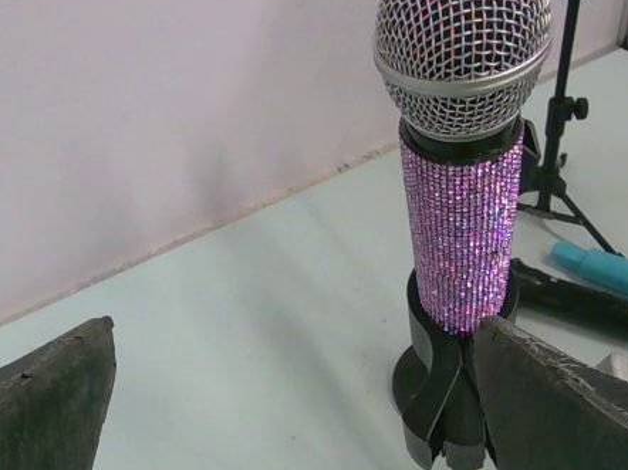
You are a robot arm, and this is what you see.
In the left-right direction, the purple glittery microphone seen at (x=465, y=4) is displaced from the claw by 45 mm right.
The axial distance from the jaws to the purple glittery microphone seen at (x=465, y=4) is 72 mm.
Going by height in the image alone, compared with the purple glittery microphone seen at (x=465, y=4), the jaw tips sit lower.
